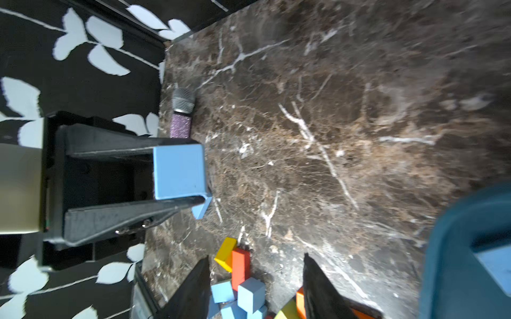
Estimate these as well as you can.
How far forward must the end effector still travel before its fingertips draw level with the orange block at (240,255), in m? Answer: Roughly 0.138m.
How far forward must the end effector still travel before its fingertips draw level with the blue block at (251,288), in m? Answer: Roughly 0.098m.
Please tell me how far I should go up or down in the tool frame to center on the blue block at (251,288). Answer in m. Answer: Down by 0.186m.
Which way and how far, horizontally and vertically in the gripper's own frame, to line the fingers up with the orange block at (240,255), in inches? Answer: Left by 0.9in, down by 6.7in.
